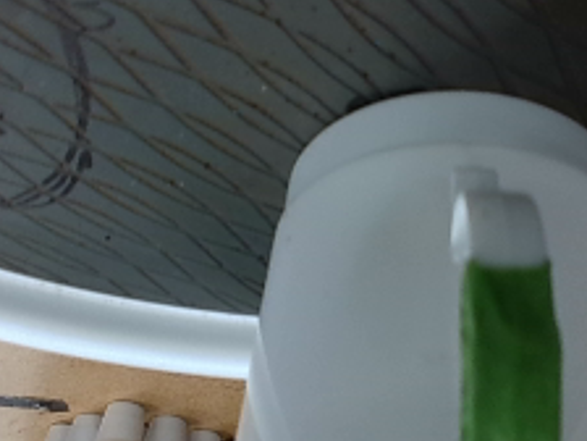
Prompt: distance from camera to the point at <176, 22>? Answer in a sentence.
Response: In camera coordinates, the point at <176, 22> has a depth of 12.5 centimeters.

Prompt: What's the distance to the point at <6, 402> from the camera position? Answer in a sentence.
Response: In this image, the depth of the point at <6, 402> is roughly 82.2 centimeters.

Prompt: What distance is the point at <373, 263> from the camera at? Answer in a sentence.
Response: The point at <373, 263> appears at a camera distance of 11.4 centimeters.

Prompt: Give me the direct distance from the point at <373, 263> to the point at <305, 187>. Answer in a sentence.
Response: Going straight from the point at <373, 263> to the point at <305, 187> covers 2.8 centimeters.

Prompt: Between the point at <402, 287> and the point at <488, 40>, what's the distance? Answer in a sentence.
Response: The distance from the point at <402, 287> to the point at <488, 40> is 4.1 centimeters.

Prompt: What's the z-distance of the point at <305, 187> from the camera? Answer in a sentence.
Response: The depth of the point at <305, 187> is 13.8 centimeters.

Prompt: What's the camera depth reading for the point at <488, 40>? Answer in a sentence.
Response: The image puts the point at <488, 40> at a depth of 12.1 centimeters.

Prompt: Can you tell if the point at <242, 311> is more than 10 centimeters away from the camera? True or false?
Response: true

